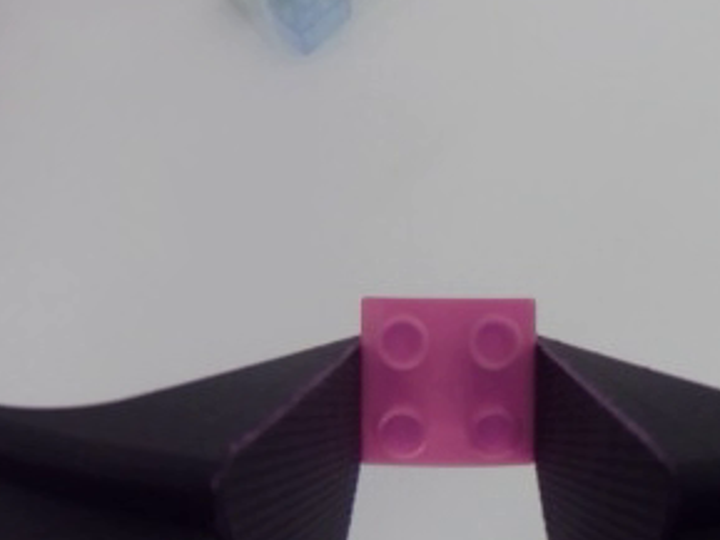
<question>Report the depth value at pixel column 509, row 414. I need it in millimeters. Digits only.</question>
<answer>100</answer>
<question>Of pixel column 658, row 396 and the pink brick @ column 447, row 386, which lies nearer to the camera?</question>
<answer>pixel column 658, row 396</answer>
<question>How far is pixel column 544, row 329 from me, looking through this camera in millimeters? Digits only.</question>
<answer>227</answer>
